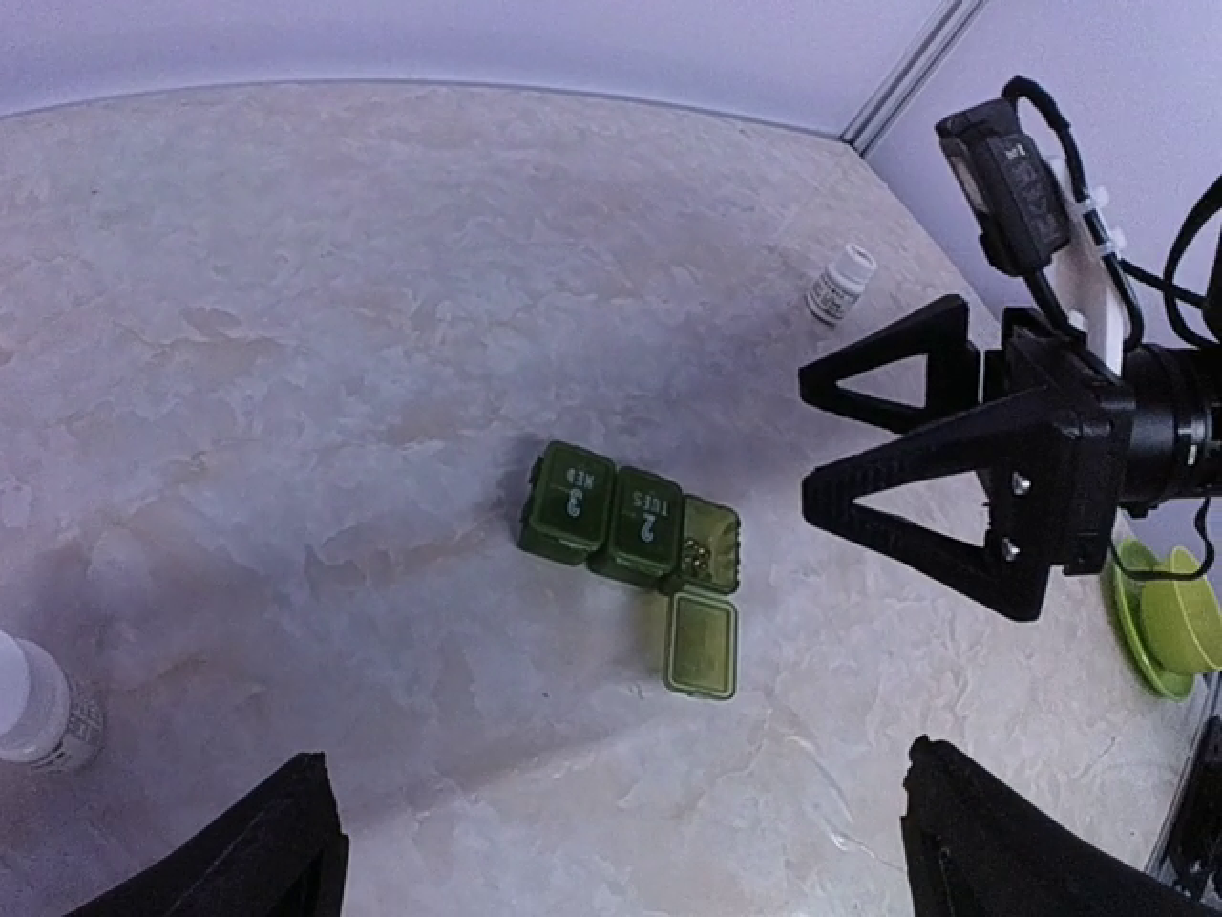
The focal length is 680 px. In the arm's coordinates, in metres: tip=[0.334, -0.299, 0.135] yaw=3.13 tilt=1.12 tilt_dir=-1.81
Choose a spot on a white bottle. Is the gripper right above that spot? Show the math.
White bottle: at (837, 287)
Going straight down, the gripper lands at: (455, 833)
Gap right in the picture ~ 0.204 m
Gap up in the picture ~ 0.316 m
Picture right, in the arm's axes = (cos(yaw), sin(yaw)) = (cos(3.13), sin(3.13)) = (-1.000, 0.012)
Picture up, in the arm's axes = (-sin(yaw), cos(yaw)) = (-0.012, -1.000)
Move = gap right * picture right + gap up * picture up = 0.204 * (-1.000, 0.012) + 0.316 * (-0.012, -1.000) = (-0.208, -0.314) m
Target = tip + move = (0.334, -0.299) + (-0.208, -0.314) = (0.126, -0.613) m
Distance to move = sqrt((-0.208)**2 + (-0.314)**2) = 0.377 m
Lined up (within 0.02 m)? 0.377 >= 0.02, so no
